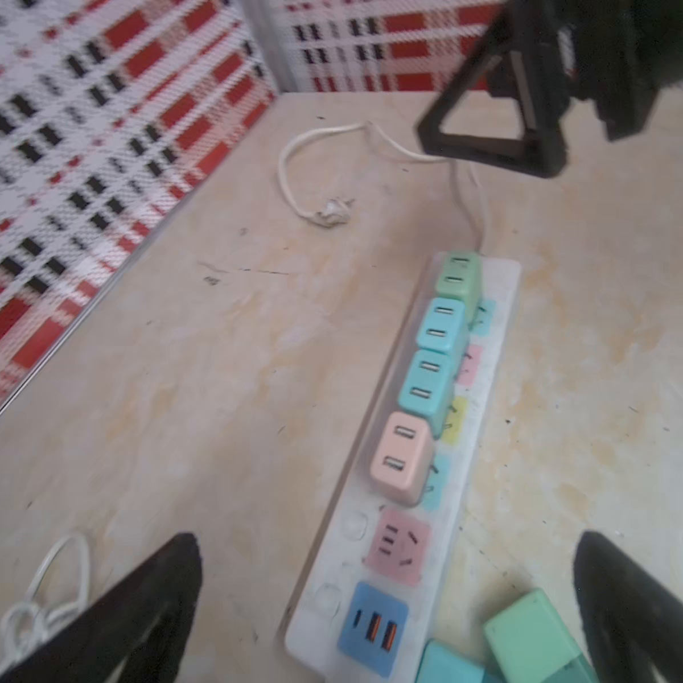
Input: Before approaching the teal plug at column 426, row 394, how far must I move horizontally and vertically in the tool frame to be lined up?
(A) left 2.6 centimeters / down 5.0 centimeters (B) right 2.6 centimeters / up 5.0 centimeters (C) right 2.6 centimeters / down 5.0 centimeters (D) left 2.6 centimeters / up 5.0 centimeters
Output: (C) right 2.6 centimeters / down 5.0 centimeters
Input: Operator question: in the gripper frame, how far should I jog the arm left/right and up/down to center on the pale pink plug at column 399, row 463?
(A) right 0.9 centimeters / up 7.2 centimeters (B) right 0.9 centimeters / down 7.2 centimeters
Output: (B) right 0.9 centimeters / down 7.2 centimeters
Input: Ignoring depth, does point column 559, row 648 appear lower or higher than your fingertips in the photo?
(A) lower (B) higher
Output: (A) lower
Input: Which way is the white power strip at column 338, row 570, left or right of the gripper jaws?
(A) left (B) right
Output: (A) left
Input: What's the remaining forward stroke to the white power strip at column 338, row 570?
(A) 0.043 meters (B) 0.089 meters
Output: (B) 0.089 meters
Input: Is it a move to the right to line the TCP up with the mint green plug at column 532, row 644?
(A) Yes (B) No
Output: (A) Yes
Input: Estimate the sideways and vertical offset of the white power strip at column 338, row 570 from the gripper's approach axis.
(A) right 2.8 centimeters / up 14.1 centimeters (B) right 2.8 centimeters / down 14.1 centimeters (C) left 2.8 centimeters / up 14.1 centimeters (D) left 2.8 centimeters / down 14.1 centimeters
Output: (D) left 2.8 centimeters / down 14.1 centimeters
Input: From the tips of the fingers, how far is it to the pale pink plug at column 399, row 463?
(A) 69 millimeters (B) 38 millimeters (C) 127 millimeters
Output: (C) 127 millimeters
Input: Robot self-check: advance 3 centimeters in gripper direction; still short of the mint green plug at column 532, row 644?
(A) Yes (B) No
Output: (A) Yes
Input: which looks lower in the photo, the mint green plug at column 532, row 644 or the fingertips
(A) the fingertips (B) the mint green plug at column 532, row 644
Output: (B) the mint green plug at column 532, row 644
